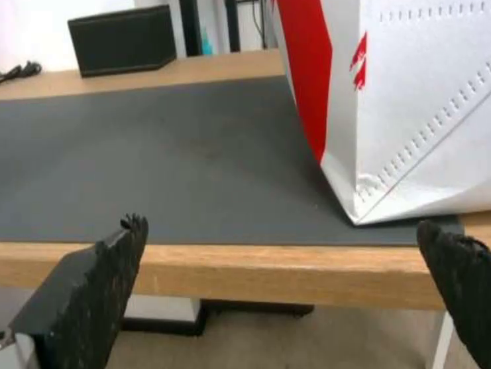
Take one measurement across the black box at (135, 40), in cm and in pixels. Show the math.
True span: about 22.4 cm
Opposite edges: (75, 49), (173, 35)
Span in pixels = sqrt((173 - 75)^2 + (49 - 35)^2) = 99 px
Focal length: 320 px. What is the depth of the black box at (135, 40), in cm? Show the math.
Distance = focal length * true span / span in pixels = 320 * 22.4 / 99 = 72.4 cm
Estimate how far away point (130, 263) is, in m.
0.11
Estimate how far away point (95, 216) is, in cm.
27.8
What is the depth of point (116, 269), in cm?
10.0
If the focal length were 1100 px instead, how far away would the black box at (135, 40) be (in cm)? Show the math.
Distance = focal length * true span / span in pixels = 1100 * 22.4 / 99 = 248.9 cm
